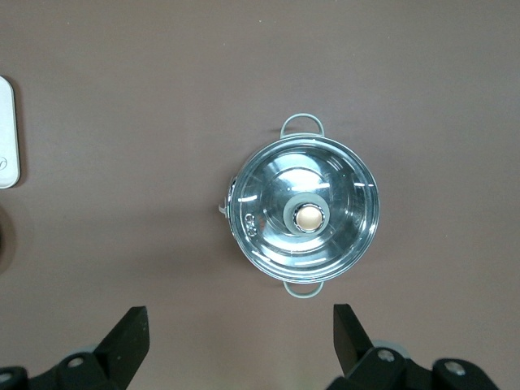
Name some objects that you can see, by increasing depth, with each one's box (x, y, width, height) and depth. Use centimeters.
1. silver pot with glass lid: [219, 114, 160, 184]; 45.8 cm
2. white plastic device: [0, 76, 20, 113]; 61.9 cm

